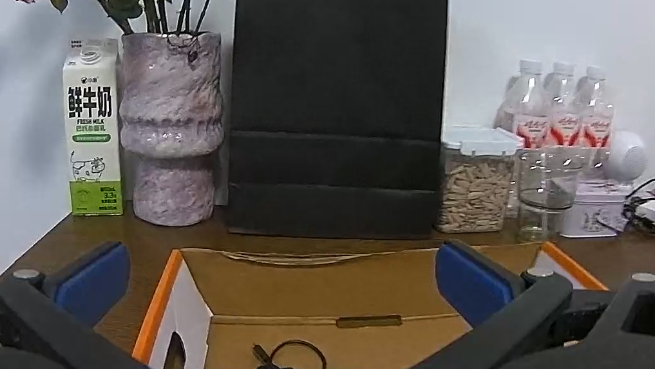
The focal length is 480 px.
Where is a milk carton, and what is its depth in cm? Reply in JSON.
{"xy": [88, 73], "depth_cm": 57.9}
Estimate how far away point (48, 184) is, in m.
0.71
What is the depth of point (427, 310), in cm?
39.6
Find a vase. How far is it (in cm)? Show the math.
Position in the image: (170, 108)
Edge pixels: (120, 130), (222, 129)
Span in the image = sqrt((222 - 120)**2 + (130 - 129)**2) = 102 px
True span ~ 12.8 cm
Depth = focal length * true span / span in the image = 480 * 12.8 / 102 = 60.2 cm
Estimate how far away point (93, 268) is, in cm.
11.6
